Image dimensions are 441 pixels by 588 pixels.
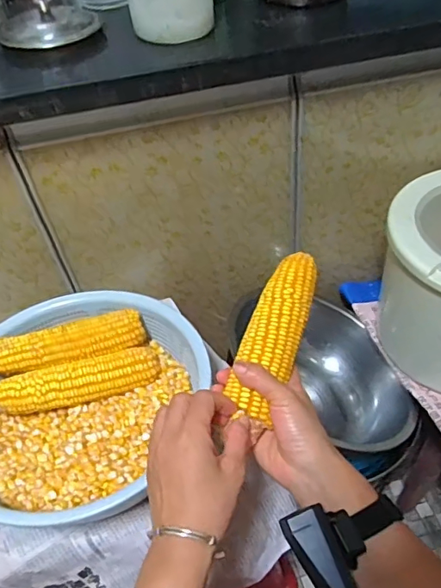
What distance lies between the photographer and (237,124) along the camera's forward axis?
654 mm

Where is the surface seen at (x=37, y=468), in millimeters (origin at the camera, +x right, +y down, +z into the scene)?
(-195, 190, 543)

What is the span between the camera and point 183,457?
0.369 m

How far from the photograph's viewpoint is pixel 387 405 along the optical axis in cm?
72.8

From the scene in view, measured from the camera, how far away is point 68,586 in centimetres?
53.5

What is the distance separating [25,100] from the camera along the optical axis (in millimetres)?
554

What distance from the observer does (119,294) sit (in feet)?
2.100

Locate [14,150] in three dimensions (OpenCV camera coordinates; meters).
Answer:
(-0.232, -0.159, 0.612)

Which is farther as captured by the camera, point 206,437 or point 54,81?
point 54,81

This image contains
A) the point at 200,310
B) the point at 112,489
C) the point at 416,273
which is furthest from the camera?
the point at 200,310

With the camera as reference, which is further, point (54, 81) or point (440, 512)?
point (440, 512)

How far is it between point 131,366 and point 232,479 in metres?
0.250

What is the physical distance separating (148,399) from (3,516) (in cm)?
19.1

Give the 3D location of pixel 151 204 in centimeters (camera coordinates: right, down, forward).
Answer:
(-9.1, -11.6, 70.1)

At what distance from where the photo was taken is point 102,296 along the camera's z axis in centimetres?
64.1

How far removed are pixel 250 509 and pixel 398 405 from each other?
29.0 centimetres

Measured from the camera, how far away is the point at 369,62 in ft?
2.080

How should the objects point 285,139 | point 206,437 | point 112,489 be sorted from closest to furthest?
1. point 206,437
2. point 112,489
3. point 285,139

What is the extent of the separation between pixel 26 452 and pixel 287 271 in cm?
34.9

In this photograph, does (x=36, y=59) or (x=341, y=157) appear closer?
(x=36, y=59)

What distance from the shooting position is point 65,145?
2.047 ft

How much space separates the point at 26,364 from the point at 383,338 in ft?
1.688

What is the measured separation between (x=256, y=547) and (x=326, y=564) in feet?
0.775
